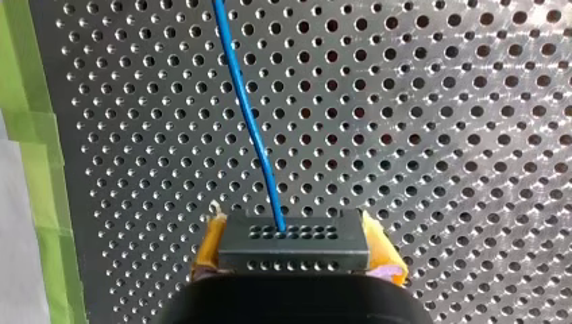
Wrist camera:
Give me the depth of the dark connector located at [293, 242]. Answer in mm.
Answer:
Approximately 107 mm.
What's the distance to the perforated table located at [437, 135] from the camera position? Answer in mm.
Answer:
Approximately 294 mm.
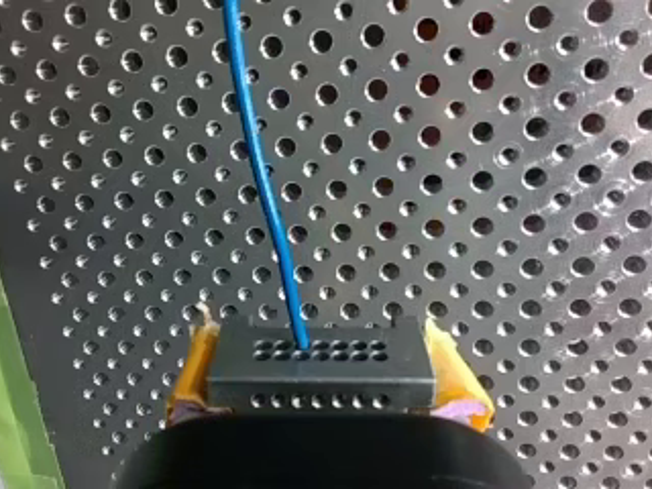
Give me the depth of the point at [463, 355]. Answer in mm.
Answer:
Approximately 289 mm.
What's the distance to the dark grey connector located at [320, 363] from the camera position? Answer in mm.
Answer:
Approximately 107 mm.
